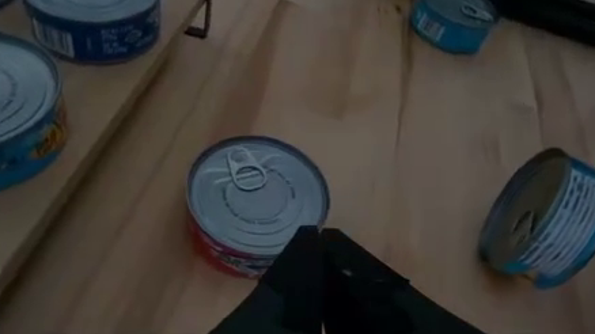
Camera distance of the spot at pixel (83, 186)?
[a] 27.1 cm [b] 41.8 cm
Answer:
[a]
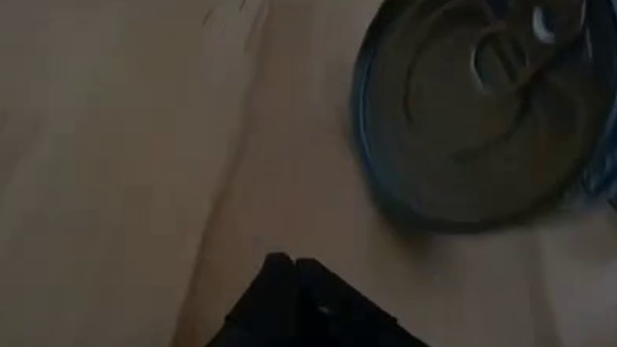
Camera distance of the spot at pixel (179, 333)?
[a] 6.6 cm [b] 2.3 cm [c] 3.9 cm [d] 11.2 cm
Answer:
[d]
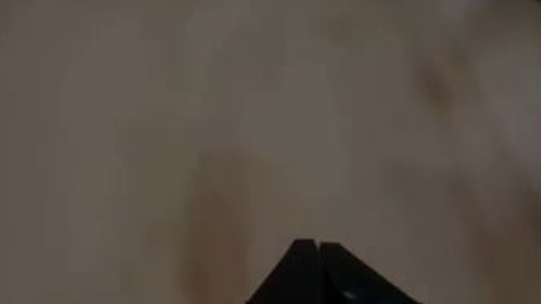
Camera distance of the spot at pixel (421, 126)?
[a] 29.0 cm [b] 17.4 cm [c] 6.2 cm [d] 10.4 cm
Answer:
[a]
